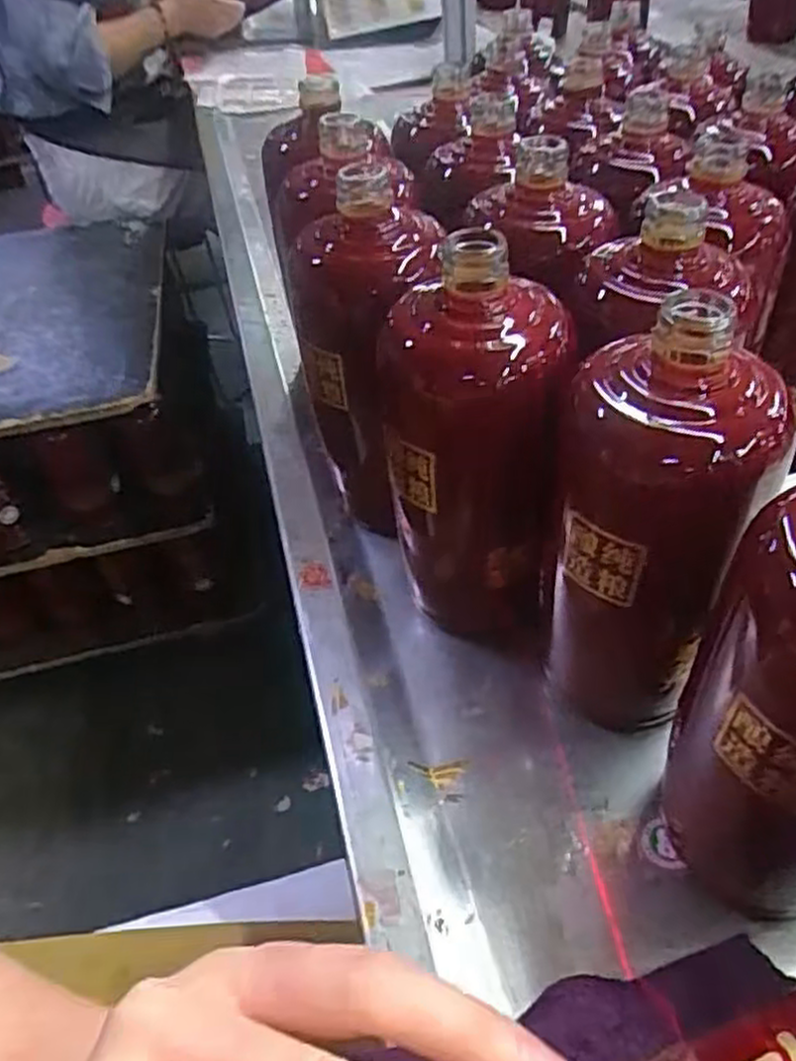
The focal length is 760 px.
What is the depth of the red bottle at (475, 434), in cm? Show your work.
Opposite edges: (475, 227), (475, 638)
Physical span: about 18.9 cm
Apparent span = 638 - 227 = 411 px
Depth = focal length * physical span / apparent span = 760 * 18.9 / 411 = 34.9 cm
